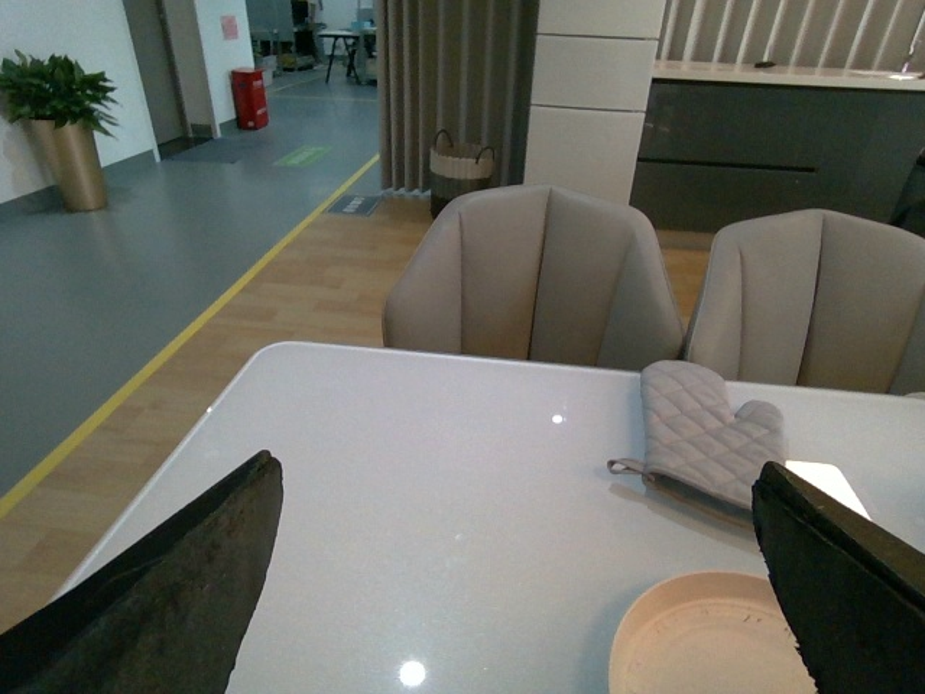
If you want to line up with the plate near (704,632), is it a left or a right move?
right
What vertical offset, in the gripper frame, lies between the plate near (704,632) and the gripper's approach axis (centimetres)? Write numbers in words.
thirty-four centimetres down
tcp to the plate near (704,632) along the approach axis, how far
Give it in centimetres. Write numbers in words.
twenty centimetres
